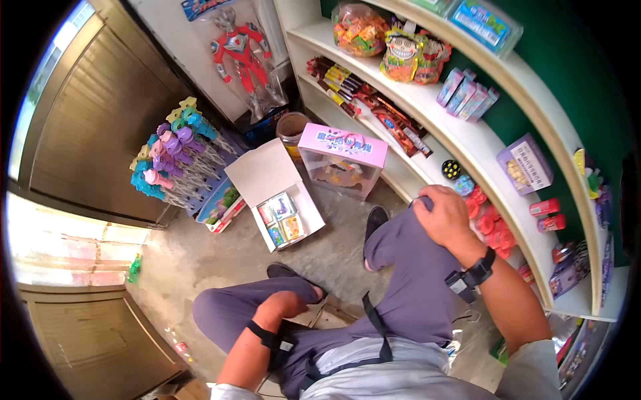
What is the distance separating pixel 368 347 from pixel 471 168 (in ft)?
1.413

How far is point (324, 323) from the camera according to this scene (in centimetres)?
52.3

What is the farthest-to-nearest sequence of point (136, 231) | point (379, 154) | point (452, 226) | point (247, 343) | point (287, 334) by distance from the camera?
point (136, 231), point (379, 154), point (287, 334), point (247, 343), point (452, 226)

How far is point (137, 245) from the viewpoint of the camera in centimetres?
95.6

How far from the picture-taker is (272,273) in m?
0.826

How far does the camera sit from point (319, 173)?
841 millimetres

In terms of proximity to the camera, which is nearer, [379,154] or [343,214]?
[379,154]

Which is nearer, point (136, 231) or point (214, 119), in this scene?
point (214, 119)

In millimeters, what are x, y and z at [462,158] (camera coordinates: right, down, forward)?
(301, -102, 361)

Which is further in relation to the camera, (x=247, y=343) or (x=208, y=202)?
(x=208, y=202)

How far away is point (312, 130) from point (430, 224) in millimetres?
426

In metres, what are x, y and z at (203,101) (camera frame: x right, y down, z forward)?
(-0.468, -0.411, 0.632)

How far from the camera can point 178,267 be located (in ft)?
2.962

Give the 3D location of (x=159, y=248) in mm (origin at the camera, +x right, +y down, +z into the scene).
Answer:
(-989, 261, 936)

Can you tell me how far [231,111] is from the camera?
76.1 cm

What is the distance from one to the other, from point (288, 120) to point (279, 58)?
0.912 ft

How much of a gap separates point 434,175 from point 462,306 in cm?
71.7

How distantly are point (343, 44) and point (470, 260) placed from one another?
0.502m

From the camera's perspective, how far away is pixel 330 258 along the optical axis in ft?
2.805

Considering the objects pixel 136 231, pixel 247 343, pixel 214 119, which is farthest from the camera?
pixel 136 231

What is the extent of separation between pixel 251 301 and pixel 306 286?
0.277 meters

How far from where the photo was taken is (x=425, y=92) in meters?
0.383

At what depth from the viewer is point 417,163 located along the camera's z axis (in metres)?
0.575
